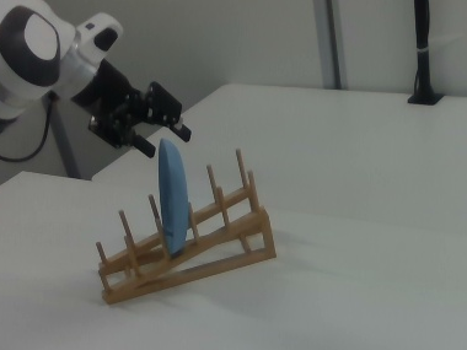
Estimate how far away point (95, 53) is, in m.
1.01
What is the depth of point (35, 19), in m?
0.91
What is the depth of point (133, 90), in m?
1.07
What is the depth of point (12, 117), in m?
0.94
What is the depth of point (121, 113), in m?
1.09
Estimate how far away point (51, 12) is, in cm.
97.3
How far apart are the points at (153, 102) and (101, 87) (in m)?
0.07
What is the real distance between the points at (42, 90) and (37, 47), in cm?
5.1
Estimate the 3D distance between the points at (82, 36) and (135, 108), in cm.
12.4
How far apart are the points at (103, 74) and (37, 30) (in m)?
0.14
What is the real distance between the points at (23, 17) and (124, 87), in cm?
18.3
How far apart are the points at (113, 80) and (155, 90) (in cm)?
5.9
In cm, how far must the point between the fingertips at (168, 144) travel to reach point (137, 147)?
5.0
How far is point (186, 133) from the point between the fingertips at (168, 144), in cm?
5.0
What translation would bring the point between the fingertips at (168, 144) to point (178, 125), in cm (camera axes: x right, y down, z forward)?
2.4, -2.0, -4.9
